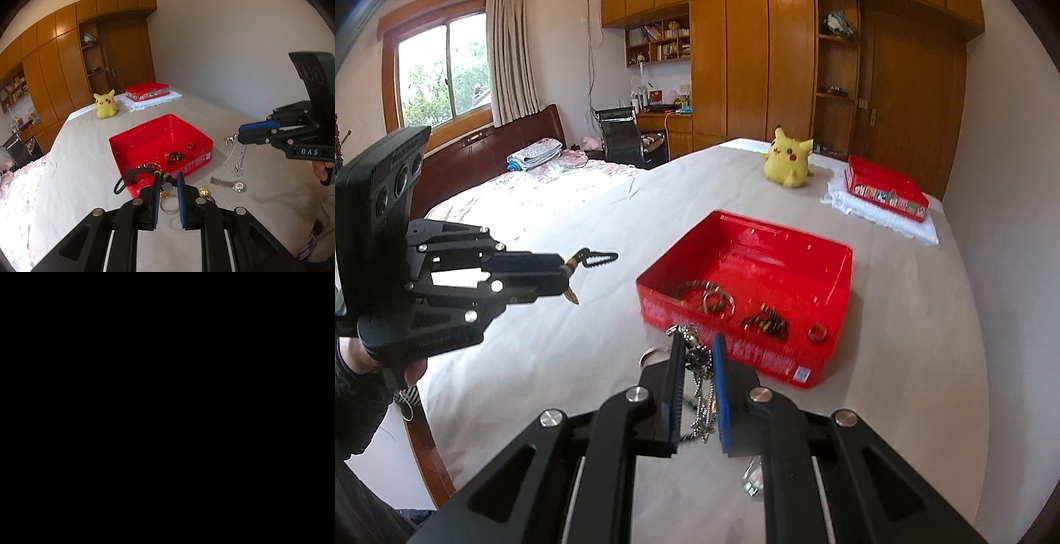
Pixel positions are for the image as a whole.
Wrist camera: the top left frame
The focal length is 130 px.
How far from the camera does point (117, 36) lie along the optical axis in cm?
191.6

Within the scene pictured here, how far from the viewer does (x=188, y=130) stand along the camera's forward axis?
1.414ft

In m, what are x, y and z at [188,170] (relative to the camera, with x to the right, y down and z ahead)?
(0.054, 0.087, 0.324)

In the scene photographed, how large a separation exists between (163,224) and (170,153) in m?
0.218

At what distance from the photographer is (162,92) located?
2.772ft

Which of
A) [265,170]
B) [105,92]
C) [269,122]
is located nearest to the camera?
[269,122]

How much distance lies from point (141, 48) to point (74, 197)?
2847 millimetres

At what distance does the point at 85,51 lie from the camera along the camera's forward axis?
1.561 meters

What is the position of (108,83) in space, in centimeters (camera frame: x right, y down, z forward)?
(-109.7, -97.3, 212.7)

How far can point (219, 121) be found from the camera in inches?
21.33

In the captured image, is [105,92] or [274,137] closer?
[274,137]

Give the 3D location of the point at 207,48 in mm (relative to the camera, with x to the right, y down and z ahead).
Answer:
(420, -936, 1125)

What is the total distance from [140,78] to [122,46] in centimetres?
83.6

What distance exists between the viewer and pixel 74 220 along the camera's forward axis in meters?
0.232

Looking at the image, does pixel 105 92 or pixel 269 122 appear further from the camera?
pixel 105 92

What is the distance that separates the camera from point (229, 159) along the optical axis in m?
0.361

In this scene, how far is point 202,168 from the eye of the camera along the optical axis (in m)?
0.347

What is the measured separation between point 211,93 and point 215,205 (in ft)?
5.004

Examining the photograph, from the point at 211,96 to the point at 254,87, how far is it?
1.993ft

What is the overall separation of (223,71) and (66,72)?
2.150m

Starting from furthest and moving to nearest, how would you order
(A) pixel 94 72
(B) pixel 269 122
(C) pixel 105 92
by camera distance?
(C) pixel 105 92, (A) pixel 94 72, (B) pixel 269 122

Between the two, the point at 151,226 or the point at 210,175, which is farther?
the point at 210,175

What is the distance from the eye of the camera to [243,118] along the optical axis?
0.551 meters
